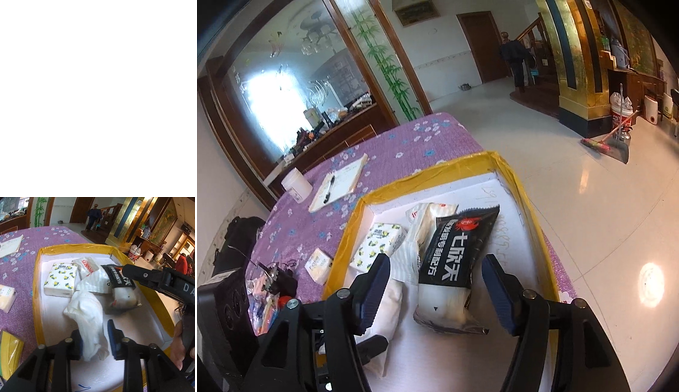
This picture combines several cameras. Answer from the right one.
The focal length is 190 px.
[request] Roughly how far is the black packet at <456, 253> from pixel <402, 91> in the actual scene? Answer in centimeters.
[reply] About 130.4cm.
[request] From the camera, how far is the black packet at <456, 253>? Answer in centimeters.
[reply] 14.8cm or so.
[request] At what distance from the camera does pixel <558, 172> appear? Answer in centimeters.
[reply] Close to 117.6cm.
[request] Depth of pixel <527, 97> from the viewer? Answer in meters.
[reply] About 2.134m from the camera.
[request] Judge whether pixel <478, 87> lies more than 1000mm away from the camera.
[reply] Yes.
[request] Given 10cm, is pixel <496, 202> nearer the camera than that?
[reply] No.
